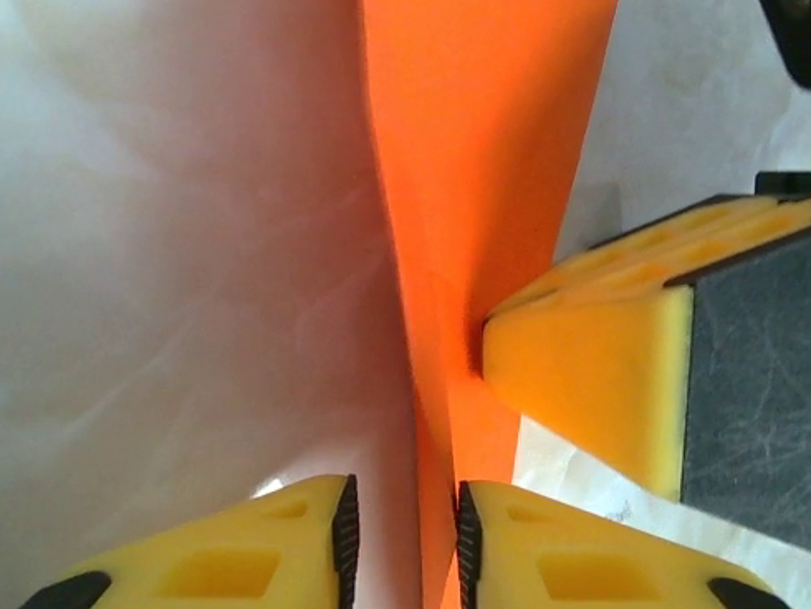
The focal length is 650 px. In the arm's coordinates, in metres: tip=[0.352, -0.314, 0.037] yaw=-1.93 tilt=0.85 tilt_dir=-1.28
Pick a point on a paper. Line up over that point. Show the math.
Paper: pixel (482, 119)
Spot straight below the gripper: (328, 477)
Error right in the picture: about 0.034 m
Error up in the picture: about 0.065 m
Picture right, in the arm's axes = (cos(yaw), sin(yaw)) = (cos(-1.93), sin(-1.93)) = (-0.352, -0.936)
Picture up, in the arm's axes = (-sin(yaw), cos(yaw)) = (0.936, -0.352)
Move = error right * picture right + error up * picture up = 0.034 * (-0.352, -0.936) + 0.065 * (0.936, -0.352) = (0.049, -0.055) m
Goal = tip + move = (0.352, -0.314) + (0.049, -0.055) = (0.401, -0.369) m
Distance to move = sqrt(0.049^2 + (-0.055)^2) = 0.074 m
Already lined up (within 0.02 m)? 0.074 >= 0.02, so no
